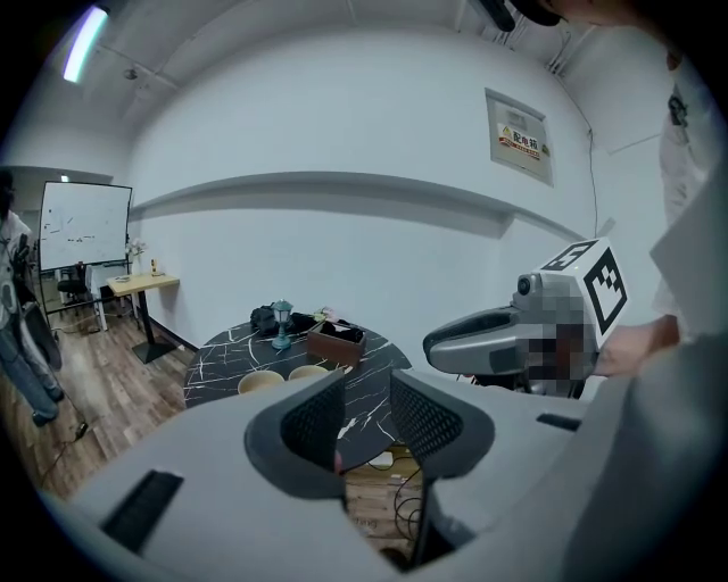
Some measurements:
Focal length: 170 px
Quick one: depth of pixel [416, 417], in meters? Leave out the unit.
0.068

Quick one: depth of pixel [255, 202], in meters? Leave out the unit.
0.905

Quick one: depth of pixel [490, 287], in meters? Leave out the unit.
0.839

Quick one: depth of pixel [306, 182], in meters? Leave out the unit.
0.841

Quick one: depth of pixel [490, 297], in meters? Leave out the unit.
0.848

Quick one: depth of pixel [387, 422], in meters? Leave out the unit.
0.361

